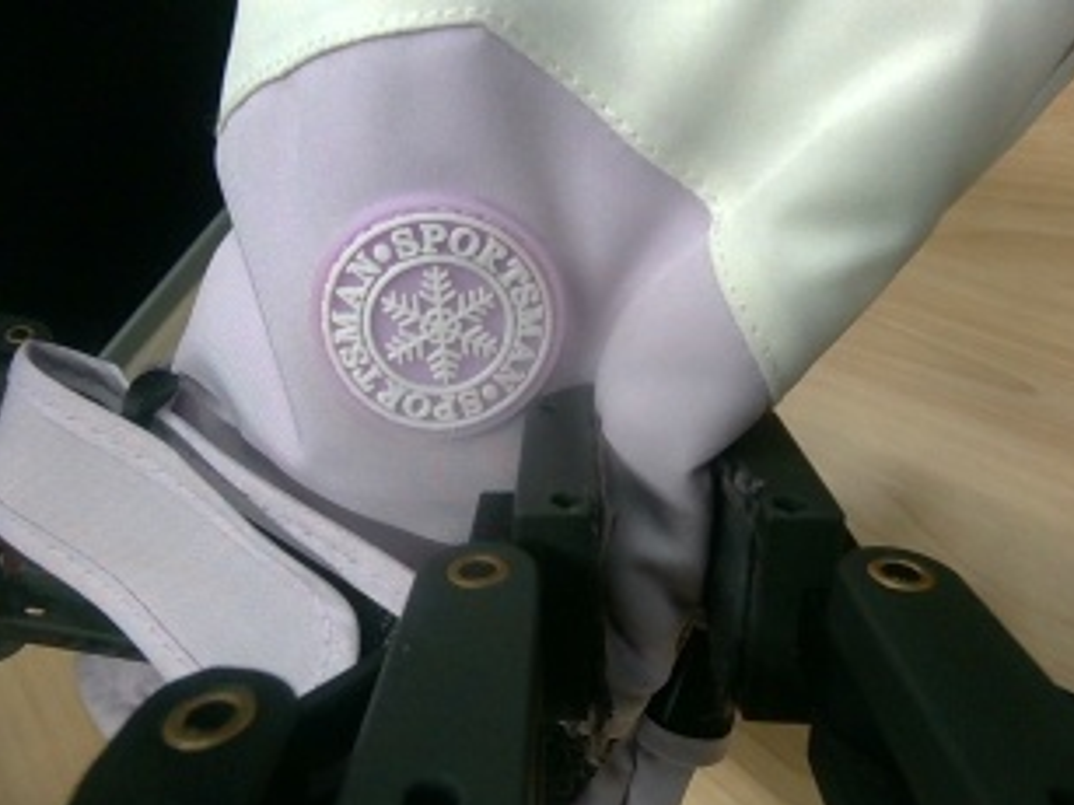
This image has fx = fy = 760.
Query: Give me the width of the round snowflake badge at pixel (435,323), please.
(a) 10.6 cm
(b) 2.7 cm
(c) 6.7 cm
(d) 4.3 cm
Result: b
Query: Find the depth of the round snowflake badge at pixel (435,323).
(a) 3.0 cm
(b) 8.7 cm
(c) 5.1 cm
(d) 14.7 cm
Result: b
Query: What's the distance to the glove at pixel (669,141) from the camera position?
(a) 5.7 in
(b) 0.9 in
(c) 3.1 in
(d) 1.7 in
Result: c
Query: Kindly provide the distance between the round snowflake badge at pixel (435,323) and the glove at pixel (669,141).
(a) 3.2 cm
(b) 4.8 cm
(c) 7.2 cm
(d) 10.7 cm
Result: a
